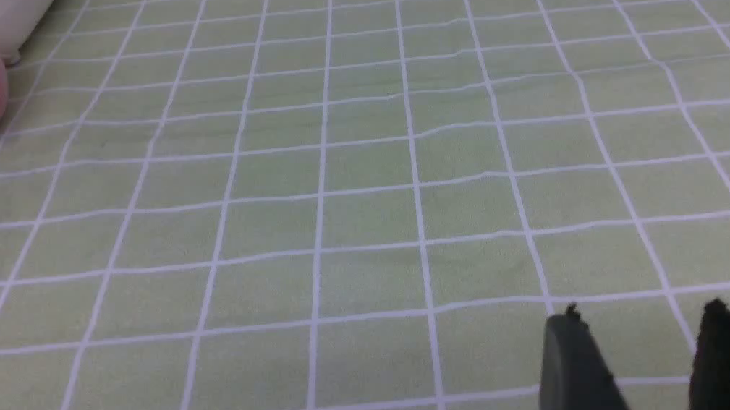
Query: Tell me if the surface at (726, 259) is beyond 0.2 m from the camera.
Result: Yep.
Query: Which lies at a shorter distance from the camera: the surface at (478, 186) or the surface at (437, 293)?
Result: surface at (437, 293)
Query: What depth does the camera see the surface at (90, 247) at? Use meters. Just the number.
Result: 0.32
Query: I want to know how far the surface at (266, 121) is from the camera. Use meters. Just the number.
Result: 0.38
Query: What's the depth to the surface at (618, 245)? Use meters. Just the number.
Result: 0.28
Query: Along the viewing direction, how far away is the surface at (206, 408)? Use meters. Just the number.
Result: 0.25
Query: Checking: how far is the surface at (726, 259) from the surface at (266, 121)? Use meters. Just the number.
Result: 0.24
